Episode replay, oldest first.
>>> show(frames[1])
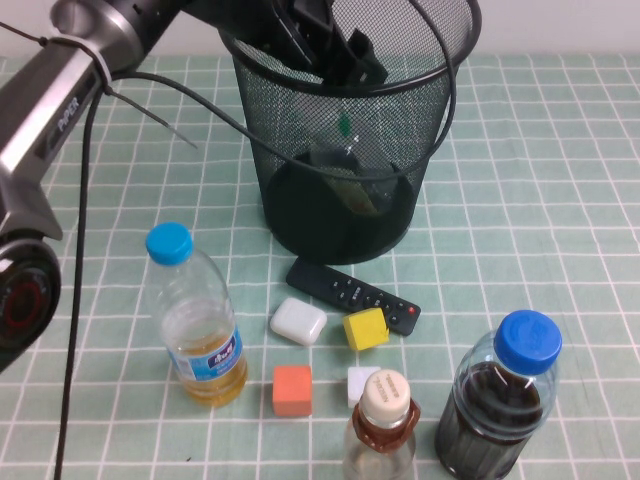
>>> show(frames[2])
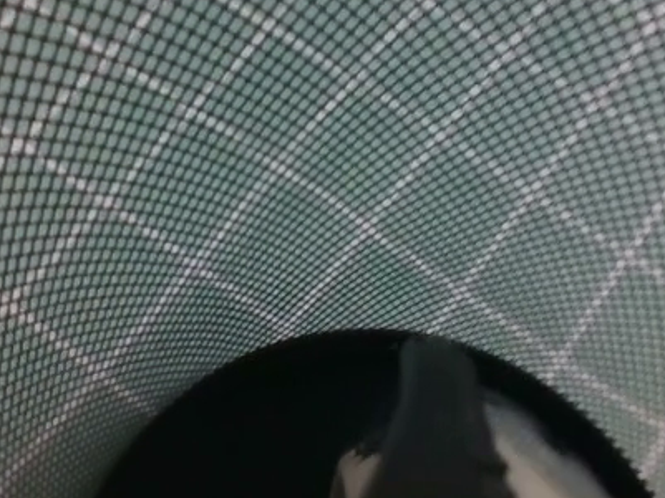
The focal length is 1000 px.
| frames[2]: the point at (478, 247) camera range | 0.35 m. |
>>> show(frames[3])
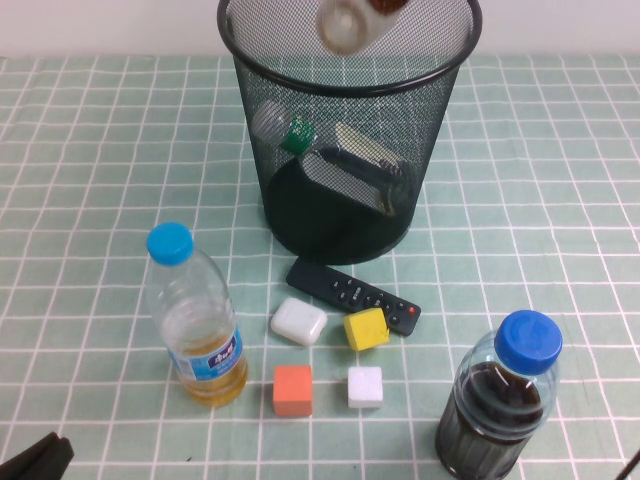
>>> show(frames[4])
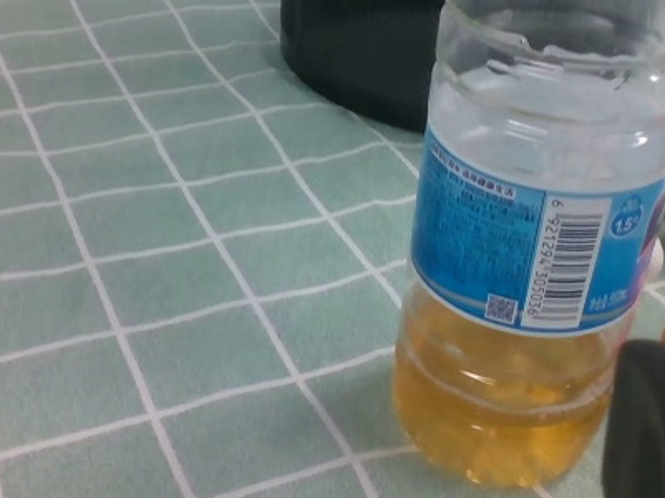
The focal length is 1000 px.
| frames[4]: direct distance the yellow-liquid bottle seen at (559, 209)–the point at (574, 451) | 0.09 m. |
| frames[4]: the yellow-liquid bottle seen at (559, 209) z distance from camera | 0.23 m. |
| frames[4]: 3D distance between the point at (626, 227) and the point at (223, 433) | 0.13 m. |
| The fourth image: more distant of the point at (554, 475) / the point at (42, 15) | The point at (42, 15). |
